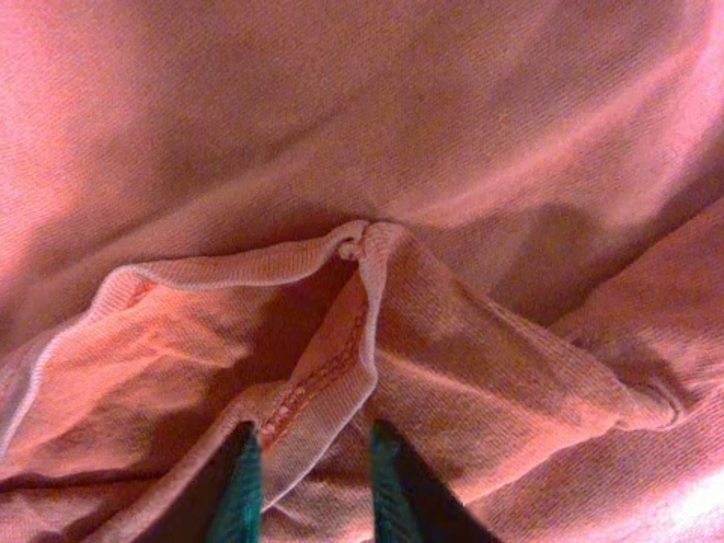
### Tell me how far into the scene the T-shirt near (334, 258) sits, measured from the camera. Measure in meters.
0.10

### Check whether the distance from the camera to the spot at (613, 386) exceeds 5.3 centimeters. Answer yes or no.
Yes

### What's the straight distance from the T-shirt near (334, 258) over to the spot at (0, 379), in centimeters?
8

